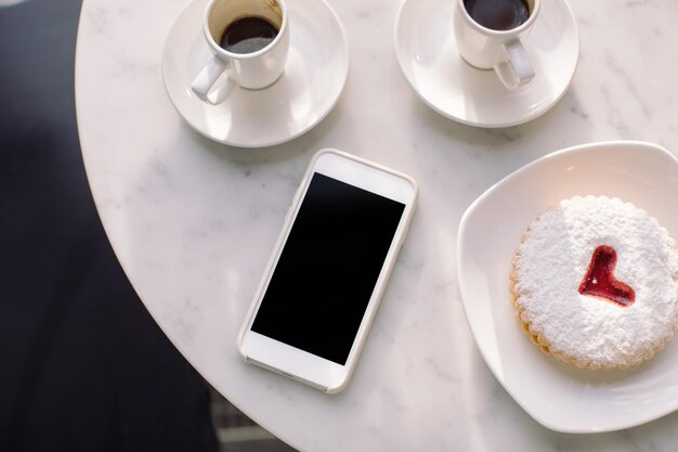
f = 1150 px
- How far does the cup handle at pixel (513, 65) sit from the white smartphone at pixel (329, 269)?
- Estimated: 0.141 m.
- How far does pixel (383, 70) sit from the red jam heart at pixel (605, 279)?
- Estimated: 0.164 m.
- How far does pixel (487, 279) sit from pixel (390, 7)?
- Estimated: 0.159 m.
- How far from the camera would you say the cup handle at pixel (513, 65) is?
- Approximately 0.574 m.
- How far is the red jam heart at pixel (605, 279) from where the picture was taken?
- 0.578 m or so.
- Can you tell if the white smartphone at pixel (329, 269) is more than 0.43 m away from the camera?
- Yep
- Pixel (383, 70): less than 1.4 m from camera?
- Yep
